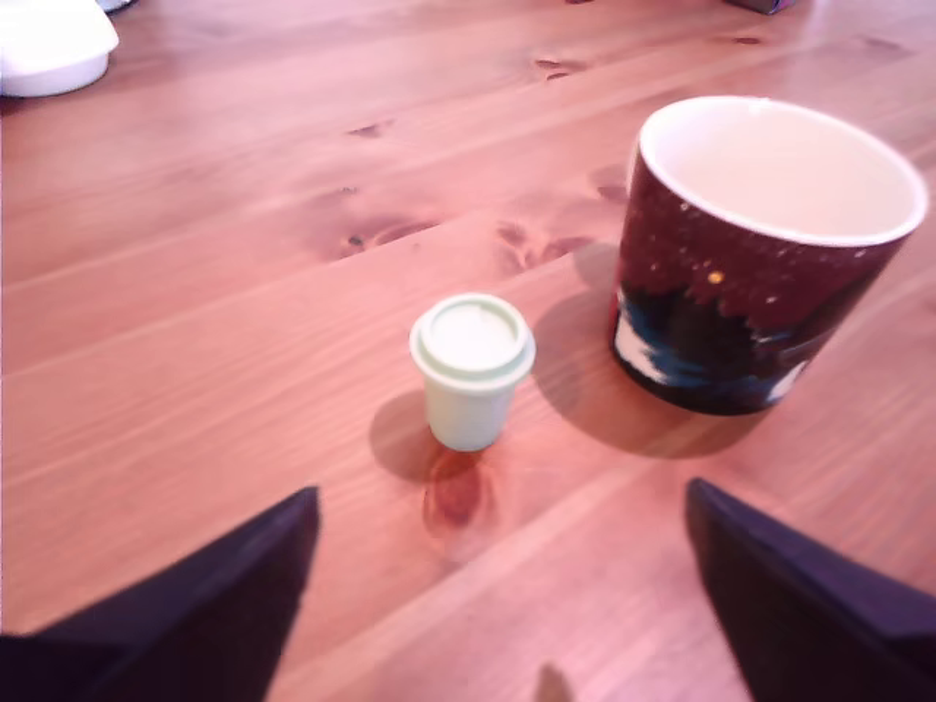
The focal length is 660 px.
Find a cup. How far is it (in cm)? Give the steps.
Position in the image: (771, 211)
Edges: (627, 370), (827, 116)
Size in pixels = √((827 - 627)² + (370 - 116)²) = 323 px
Actual size ≈ 10.6 cm
Distance from the camera = focal length × actual size / size in pixels = 660 × 10.6 / 323 = 21.7 cm
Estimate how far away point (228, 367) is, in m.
0.23
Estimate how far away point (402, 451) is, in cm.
21.0
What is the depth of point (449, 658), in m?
0.17
